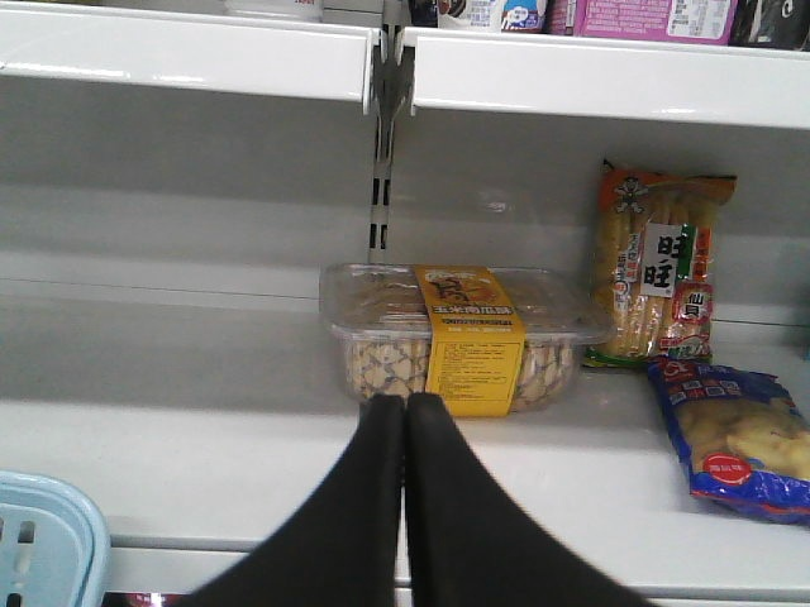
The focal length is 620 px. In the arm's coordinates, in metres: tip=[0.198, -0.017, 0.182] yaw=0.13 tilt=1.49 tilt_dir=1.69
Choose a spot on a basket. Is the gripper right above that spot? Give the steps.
Basket: pixel (55, 536)
Going straight down, the gripper lands: below the picture
Gap right in the picture ≈ -0.170 m
Gap up in the picture ≈ 0.153 m
Picture right, in the arm's axes = (cos(yaw), sin(yaw)) = (cos(0.13), sin(0.13)) = (0.992, 0.130)
Picture up, in the arm's axes = (-sin(yaw), cos(yaw)) = (-0.130, 0.992)
Move = gap right × picture right + gap up × picture up = -0.170 × (0.992, 0.130) + 0.153 × (-0.130, 0.992) = (-0.189, 0.130) m
New position = tip + move = (0.198, -0.017) + (-0.189, 0.130) = (0.009, 0.113) m
Length of the move = √((-0.189)² + 0.130²) = 0.229 m
Lined up (within 0.02 m)? 0.229 ≥ 0.02, so no
